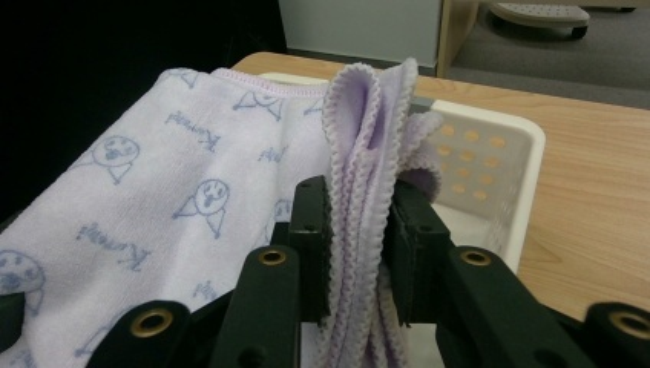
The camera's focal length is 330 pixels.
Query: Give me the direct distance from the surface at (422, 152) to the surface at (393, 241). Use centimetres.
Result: 2.7
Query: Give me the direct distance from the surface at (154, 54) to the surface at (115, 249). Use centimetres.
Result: 97.5
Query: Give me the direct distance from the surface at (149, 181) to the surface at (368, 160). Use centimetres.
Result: 9.3
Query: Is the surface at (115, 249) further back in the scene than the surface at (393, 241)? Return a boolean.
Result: True
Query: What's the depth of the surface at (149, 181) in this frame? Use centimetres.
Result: 13.2
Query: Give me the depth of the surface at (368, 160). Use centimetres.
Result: 8.8
